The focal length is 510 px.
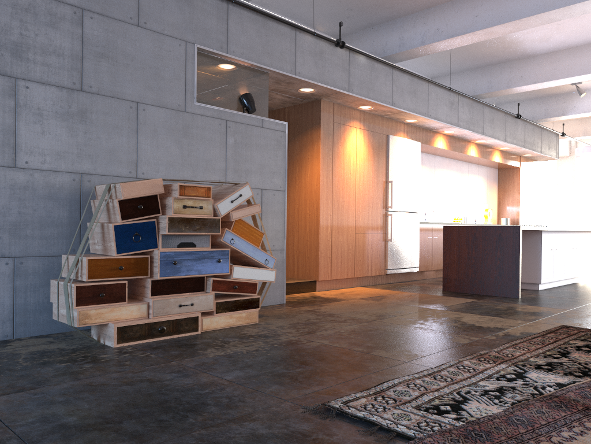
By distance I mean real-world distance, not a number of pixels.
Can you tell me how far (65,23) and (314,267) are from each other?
168 inches

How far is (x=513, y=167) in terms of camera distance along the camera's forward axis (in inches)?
488

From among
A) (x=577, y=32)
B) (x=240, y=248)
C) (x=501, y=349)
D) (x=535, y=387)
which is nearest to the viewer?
(x=535, y=387)

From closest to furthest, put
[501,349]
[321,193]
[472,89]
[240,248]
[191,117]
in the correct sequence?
[501,349] < [240,248] < [191,117] < [321,193] < [472,89]

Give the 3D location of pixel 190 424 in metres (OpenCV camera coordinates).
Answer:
(-0.57, 0.86, 2.29)

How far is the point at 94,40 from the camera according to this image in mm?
4404

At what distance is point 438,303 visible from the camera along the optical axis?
6193 millimetres

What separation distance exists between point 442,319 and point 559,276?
162 inches

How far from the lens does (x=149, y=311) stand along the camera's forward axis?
4.03 meters

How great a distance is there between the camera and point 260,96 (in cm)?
589

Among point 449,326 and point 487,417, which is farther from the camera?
point 449,326

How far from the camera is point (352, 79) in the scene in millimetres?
6925

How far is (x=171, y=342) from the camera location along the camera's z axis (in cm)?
392

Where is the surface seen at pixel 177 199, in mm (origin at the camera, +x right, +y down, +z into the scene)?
(-1138, -272, 4159)

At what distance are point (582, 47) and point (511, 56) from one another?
1122 millimetres

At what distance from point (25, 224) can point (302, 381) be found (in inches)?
104

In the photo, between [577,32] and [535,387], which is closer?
[535,387]

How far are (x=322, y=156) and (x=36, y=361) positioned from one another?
15.6 ft

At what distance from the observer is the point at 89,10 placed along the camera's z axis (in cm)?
437

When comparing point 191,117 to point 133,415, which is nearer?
point 133,415

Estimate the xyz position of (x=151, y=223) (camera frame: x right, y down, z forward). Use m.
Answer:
(-1.32, -0.08, 4.08)

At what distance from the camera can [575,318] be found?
5.27m

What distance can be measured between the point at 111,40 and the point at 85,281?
86.7 inches
